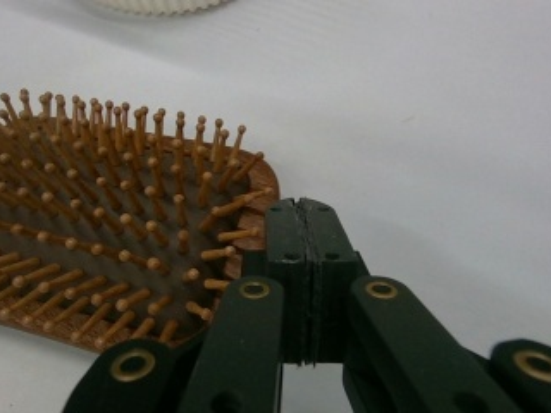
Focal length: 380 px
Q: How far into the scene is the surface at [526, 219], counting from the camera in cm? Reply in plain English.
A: Close to 14.2 cm.
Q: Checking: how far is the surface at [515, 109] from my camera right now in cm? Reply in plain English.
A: It's 17.0 cm away.
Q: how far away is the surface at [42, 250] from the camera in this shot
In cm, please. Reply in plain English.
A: 10.1 cm or so.
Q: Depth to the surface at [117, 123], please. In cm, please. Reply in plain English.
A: About 11.9 cm.
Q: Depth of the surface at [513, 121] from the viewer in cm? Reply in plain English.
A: The depth is 16.7 cm.
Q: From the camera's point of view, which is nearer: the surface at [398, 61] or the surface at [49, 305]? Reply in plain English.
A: That's the surface at [49, 305].
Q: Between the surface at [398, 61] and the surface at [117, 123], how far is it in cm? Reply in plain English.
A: Close to 14.1 cm.
